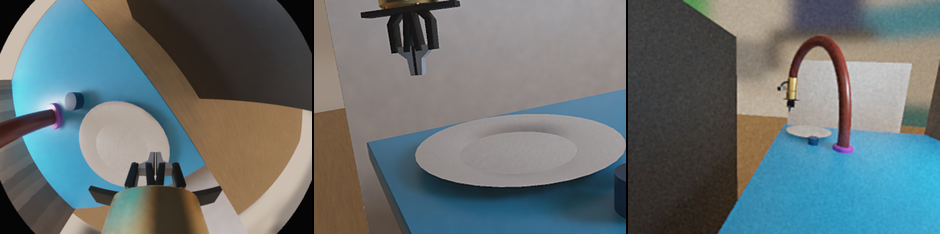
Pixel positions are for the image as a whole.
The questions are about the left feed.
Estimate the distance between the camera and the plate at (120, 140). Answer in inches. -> 9.7 in
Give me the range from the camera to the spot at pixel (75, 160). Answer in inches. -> 10.7 in
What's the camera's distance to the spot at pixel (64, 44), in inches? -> 7.9 in
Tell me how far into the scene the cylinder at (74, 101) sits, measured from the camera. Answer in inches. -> 7.9 in
